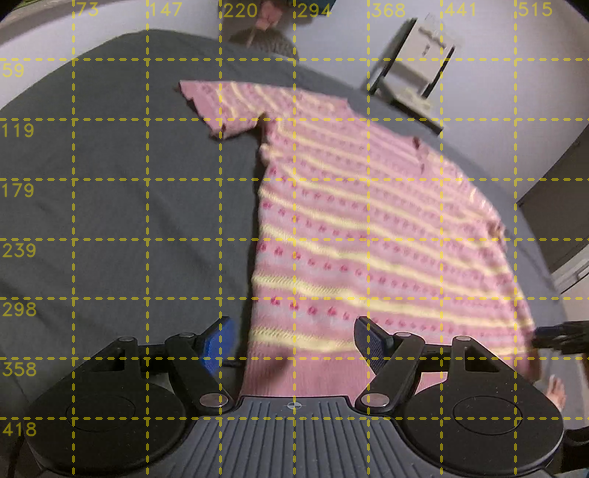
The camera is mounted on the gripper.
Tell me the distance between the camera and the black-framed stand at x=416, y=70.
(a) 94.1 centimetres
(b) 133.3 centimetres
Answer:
(b) 133.3 centimetres
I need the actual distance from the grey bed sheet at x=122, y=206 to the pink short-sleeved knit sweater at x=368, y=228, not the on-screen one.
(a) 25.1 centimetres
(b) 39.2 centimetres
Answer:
(a) 25.1 centimetres
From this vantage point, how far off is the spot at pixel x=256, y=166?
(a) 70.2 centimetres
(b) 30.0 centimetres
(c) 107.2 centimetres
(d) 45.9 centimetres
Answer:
(b) 30.0 centimetres
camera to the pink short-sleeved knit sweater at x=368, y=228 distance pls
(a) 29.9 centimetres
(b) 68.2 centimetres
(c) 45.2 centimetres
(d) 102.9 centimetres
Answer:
(a) 29.9 centimetres
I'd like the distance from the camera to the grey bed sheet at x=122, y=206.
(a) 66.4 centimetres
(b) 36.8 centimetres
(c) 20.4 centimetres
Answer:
(c) 20.4 centimetres
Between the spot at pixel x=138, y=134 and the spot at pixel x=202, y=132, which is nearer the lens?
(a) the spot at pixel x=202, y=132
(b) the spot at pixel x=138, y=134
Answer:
(b) the spot at pixel x=138, y=134
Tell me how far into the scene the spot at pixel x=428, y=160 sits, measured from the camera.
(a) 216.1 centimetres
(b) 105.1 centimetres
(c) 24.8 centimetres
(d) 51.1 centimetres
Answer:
(d) 51.1 centimetres
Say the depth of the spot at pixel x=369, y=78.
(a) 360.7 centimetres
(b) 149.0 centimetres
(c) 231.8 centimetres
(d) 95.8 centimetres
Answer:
(b) 149.0 centimetres
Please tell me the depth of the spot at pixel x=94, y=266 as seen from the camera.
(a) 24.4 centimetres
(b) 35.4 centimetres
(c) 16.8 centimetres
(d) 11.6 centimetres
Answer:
(c) 16.8 centimetres
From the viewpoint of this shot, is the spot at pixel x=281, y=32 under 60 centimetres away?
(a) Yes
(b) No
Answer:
(b) No
